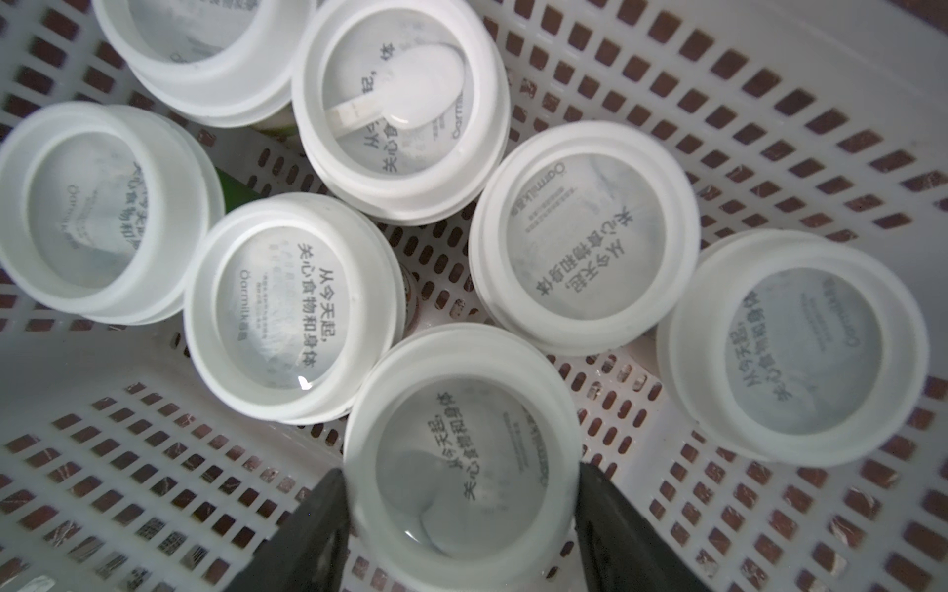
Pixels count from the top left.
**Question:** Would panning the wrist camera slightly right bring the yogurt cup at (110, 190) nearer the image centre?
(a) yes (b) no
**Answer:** (b) no

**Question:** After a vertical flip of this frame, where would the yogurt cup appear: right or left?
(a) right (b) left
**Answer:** (b) left

